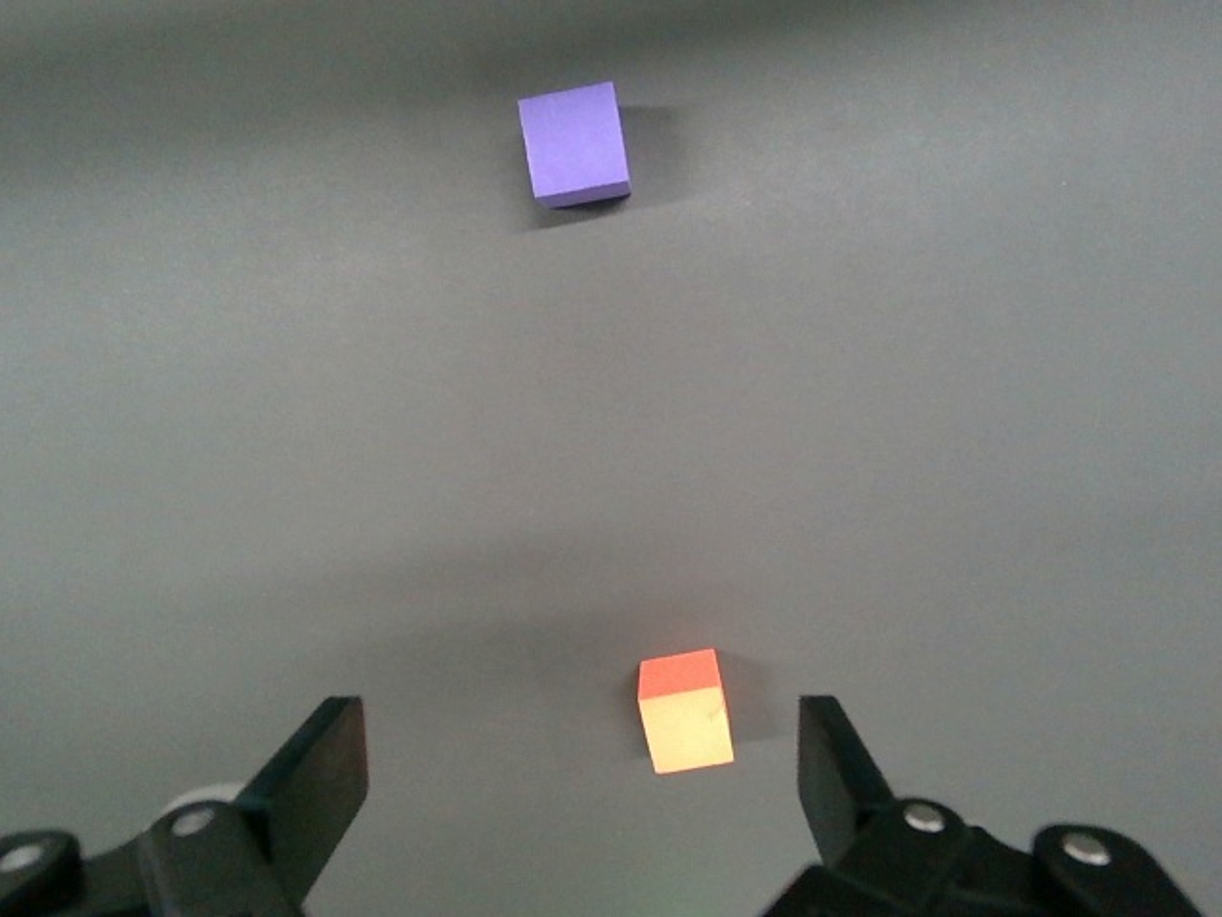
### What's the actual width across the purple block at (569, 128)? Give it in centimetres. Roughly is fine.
Best guess: 6cm.

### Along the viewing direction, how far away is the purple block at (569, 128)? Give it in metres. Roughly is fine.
I'd estimate 0.46m.

